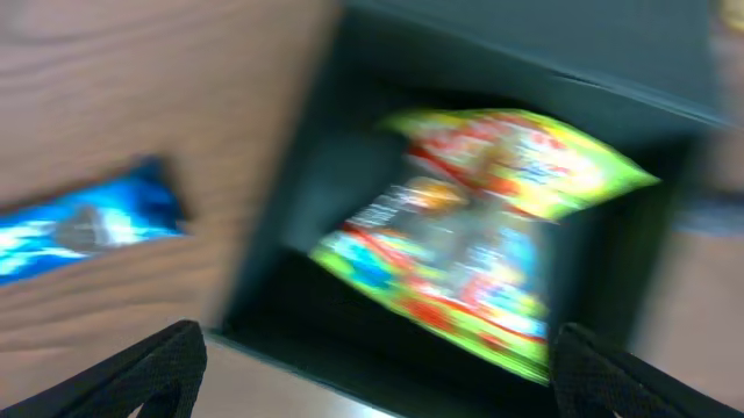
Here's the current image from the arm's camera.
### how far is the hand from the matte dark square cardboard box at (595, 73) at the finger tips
Around 6.4 inches

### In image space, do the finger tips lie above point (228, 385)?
Yes

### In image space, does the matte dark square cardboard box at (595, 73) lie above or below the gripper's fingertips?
Above

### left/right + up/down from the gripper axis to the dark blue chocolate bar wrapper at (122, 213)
6.1 inches left / 1.2 inches down

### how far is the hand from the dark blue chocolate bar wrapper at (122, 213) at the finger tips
Around 8.2 inches

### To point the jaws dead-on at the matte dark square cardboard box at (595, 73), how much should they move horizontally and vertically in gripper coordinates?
4.1 inches right / 2.1 inches up

